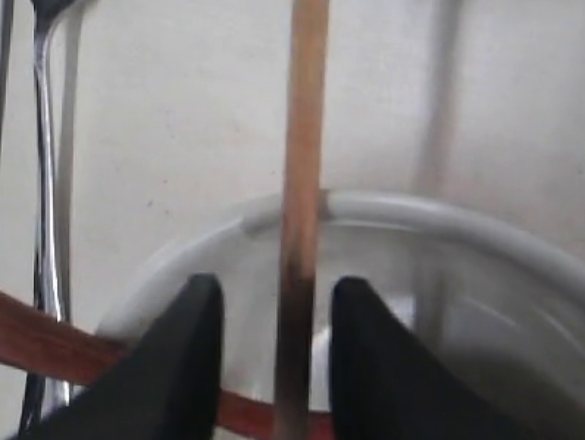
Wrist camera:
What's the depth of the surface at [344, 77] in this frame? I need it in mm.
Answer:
Roughly 174 millimeters.
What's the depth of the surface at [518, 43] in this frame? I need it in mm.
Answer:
Roughly 158 millimeters.
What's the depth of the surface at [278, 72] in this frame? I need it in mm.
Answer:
Roughly 180 millimeters.
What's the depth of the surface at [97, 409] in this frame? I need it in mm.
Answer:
Roughly 77 millimeters.
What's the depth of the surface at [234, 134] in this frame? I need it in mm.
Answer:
Roughly 188 millimeters.
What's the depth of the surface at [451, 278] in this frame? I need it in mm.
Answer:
Roughly 167 millimeters.
